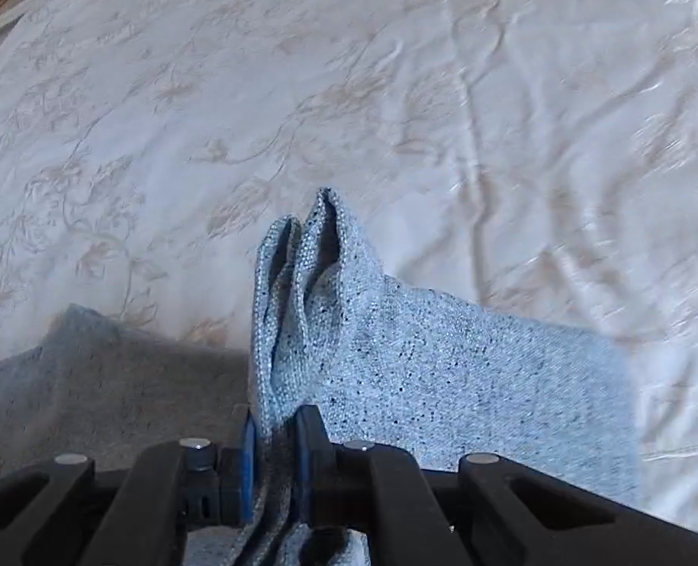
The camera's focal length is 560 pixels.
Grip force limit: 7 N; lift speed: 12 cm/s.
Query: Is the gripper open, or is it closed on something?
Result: The gripper is closed on a bunched-up piece of fabric.
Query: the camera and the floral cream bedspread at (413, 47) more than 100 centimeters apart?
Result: No.
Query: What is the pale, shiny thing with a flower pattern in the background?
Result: It is a floral cloth that looks like a bedspread.
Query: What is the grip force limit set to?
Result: 7 N
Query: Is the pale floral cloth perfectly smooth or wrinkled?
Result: Wrinkled
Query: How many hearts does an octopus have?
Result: An octopus has three hearts.
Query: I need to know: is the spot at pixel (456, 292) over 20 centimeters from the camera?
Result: Yes.
